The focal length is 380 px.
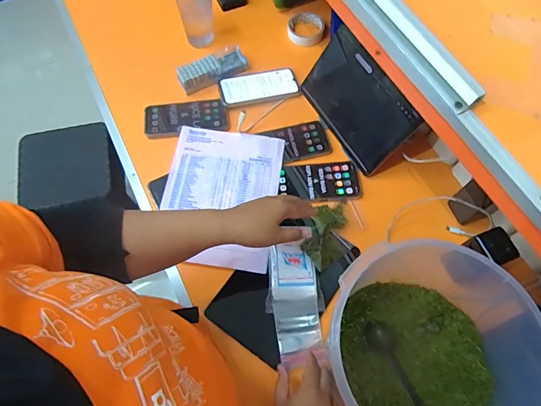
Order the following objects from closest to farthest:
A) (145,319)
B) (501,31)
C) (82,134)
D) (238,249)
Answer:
(145,319) < (501,31) < (238,249) < (82,134)

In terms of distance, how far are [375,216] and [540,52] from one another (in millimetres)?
352

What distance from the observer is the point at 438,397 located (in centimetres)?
50.8

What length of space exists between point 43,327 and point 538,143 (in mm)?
517

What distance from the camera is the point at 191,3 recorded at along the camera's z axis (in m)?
0.833

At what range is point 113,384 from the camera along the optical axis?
0.253 meters

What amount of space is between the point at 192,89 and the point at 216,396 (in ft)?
2.051

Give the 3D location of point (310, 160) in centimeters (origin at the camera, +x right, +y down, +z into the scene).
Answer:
(7.9, -8.6, 75.2)

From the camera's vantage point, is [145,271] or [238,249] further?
[238,249]

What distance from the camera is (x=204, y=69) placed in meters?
0.803

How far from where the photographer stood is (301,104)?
80.5 cm

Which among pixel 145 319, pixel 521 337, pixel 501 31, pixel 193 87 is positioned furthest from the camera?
pixel 193 87

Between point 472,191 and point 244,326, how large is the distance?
0.497 meters

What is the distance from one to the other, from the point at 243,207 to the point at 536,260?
1.753 feet

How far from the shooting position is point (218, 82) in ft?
2.728

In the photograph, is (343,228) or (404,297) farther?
(343,228)

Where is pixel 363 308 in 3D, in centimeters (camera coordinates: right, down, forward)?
(14.5, 16.6, 59.0)

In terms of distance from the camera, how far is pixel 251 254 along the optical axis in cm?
66.6

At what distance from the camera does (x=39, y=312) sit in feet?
0.818

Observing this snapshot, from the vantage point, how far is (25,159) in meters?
1.216

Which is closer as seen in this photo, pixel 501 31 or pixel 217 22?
pixel 501 31

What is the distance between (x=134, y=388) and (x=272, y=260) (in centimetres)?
40.1

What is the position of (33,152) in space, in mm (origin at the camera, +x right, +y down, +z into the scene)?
(-764, -164, 1215)
